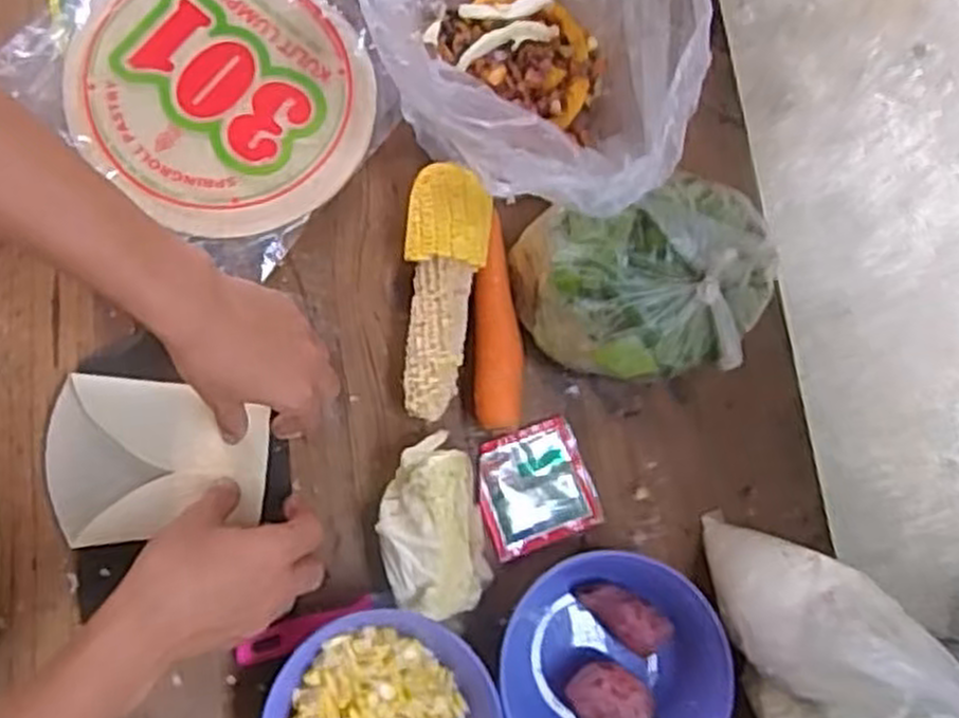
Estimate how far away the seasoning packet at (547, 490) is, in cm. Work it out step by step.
Edges: (512, 432), (554, 544)
Real size ≈ 8.3 cm
Size in the image = sqrt((554 - 512)^2 + (544 - 432)^2) = 120 px
Focal length ≈ 840 px
Distance from the camera = focal length * real size / size in the image = 840 * 8.3 / 120 = 58.1 cm
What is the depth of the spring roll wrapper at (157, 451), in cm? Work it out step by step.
Edges: (44, 461), (268, 461)
Real size ≈ 15.2 cm
Size in the image = 268 - 44 = 224 px
Distance from the camera = focal length * real size / size in the image = 840 * 15.2 / 224 = 57.0 cm
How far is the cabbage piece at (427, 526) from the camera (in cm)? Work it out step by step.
Edges: (418, 442), (451, 622)
Real size ≈ 12.0 cm
Size in the image = sqrt((451 - 418)^2 + (622 - 442)^2) = 183 px
Distance from the camera = focal length * real size / size in the image = 840 * 12.0 / 183 = 55.1 cm
